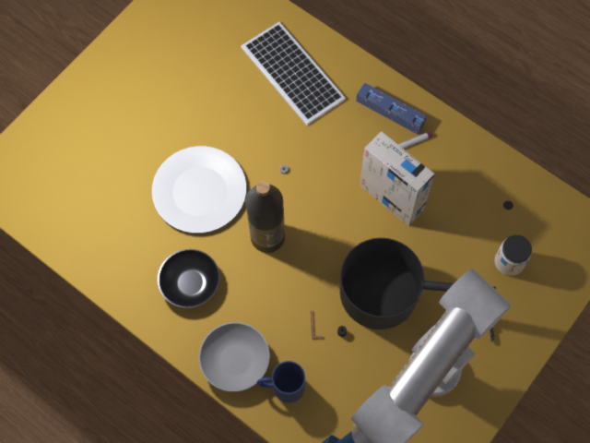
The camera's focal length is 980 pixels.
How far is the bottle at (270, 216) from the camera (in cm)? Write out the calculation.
Physical size: about 8.2 cm
Endpoints: (248, 218), (283, 215)
Apparent size = sqrt((283 - 248)^2 + (218 - 215)^2) = 35 px
Depth = focal length * physical size / apparent size = 980 * 8.2 / 35 = 229.6 cm
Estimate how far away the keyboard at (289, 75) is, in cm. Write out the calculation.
Physical size: about 12.6 cm
Endpoints: (276, 87), (310, 58)
Apparent size = sqrt((310 - 276)^2 + (87 - 58)^2) = 45 px
Depth = focal length * physical size / apparent size = 980 * 12.6 / 45 = 274.4 cm
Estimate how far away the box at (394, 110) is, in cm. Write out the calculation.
Physical size: about 19.4 cm
Endpoints: (358, 90), (422, 125)
Apparent size = sqrt((422 - 358)^2 + (125 - 90)^2) = 73 px
Depth = focal length * physical size / apparent size = 980 * 19.4 / 73 = 260.4 cm
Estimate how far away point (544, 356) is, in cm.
237.2
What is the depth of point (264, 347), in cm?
235.6
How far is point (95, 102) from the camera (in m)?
2.641
